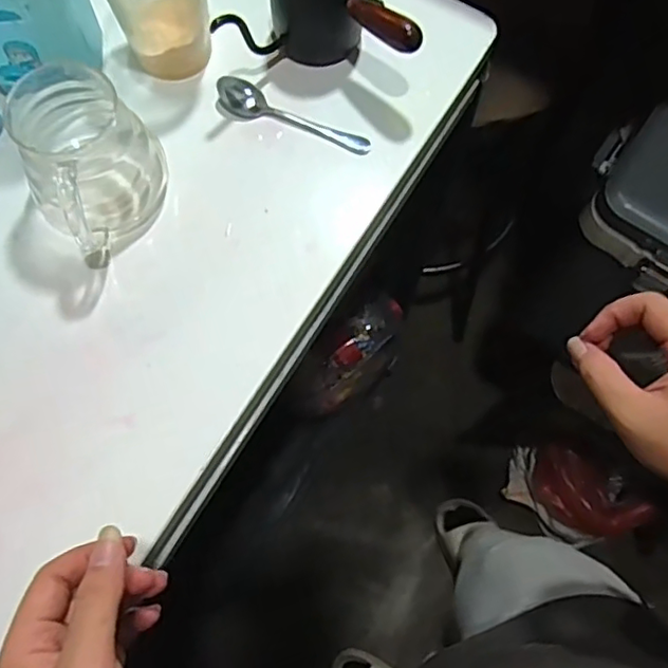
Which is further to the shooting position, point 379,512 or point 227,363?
point 379,512

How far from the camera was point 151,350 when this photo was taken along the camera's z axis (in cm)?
48.2

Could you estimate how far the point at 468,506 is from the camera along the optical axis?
4.317ft

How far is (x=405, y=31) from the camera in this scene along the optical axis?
48.5 centimetres

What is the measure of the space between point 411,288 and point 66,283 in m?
0.767

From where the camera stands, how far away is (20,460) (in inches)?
17.71

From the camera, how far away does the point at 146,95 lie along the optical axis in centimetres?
55.2

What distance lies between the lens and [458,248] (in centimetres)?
121.7

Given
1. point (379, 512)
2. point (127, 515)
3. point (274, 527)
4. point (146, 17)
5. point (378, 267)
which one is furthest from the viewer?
point (379, 512)

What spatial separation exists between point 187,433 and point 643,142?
1.758ft

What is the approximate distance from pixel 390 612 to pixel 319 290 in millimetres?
1020

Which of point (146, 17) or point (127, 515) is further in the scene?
point (146, 17)

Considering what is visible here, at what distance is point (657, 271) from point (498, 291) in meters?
0.777

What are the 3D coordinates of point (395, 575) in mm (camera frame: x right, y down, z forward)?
(130, 509, 1340)

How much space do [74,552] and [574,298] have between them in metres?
1.249

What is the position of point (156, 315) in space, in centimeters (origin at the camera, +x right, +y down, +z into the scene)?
(-13.7, -1.4, 49.3)

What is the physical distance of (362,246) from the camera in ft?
1.672

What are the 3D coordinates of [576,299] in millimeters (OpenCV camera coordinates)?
(528, -75, 1383)

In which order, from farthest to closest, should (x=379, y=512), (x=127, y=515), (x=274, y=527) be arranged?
(x=379, y=512) → (x=274, y=527) → (x=127, y=515)

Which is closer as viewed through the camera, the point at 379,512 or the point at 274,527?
the point at 274,527

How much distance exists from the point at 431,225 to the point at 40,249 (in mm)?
787

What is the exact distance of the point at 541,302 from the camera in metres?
1.411

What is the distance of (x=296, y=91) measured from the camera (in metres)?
0.554
